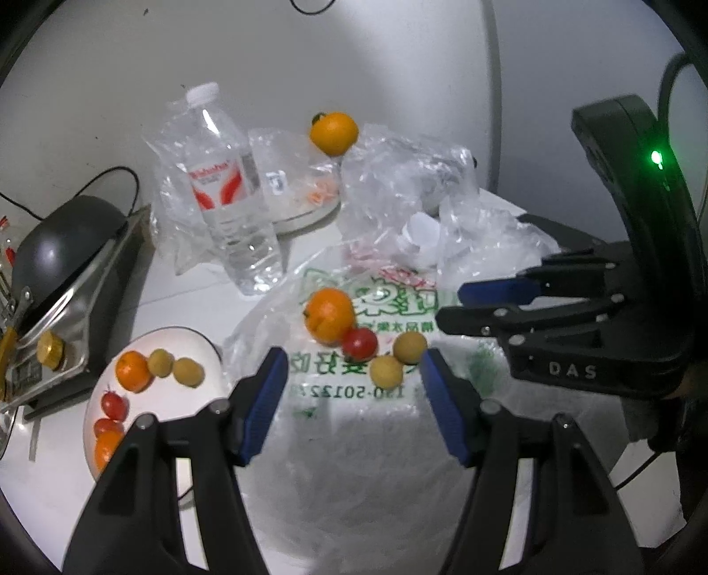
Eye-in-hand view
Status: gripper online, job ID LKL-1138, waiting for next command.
Question: Estimate how far from the lens the spot at 255,484 is. [millimetres] Leave out the unit.
Answer: 137

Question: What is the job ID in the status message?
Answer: The job ID is LKL-1138.

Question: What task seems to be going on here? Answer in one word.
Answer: Sorting

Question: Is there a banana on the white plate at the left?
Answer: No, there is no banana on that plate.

Question: Taking 70 mm as the threshold, is the plastic bag at 354,425 beyond it from the camera? Write 1 for yes and 0 for no.
Answer: 1

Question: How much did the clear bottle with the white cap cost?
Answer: The photo doesn't show what the bottle cost, so I can't tell.

